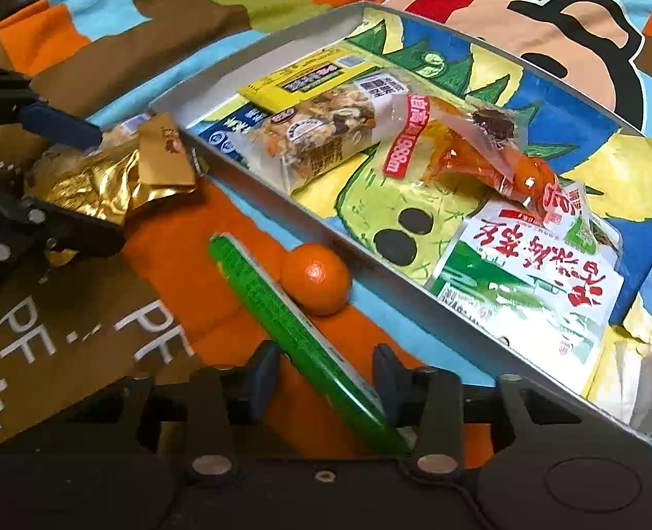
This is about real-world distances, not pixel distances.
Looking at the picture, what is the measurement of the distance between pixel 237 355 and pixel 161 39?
271 millimetres

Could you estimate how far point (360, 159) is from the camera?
0.792ft

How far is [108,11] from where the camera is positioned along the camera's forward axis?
0.257 meters

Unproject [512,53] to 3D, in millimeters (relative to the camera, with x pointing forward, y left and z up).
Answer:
(295, -178, 203)

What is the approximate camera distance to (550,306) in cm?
16.5

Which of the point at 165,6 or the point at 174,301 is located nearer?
the point at 174,301

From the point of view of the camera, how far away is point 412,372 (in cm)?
10.2

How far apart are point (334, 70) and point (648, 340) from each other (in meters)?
0.277

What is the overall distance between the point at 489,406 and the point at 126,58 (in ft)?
1.077

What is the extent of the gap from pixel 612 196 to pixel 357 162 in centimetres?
19.9

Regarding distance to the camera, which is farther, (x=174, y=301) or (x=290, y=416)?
(x=174, y=301)

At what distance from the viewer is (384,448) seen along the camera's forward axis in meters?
0.126

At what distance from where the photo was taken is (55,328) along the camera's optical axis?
13.8cm

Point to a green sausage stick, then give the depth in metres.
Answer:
(300,344), 0.150 metres

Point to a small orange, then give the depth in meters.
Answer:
[316, 278], 0.167 meters

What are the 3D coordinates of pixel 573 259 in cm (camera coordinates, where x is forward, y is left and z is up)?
(16.9, -12.8, 0.3)

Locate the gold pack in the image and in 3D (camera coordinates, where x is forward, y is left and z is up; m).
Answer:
[115, 179], at (0.182, 0.114, 0.046)

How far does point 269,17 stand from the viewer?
0.307 metres

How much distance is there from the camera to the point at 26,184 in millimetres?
183

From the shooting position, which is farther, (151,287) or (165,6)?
(165,6)
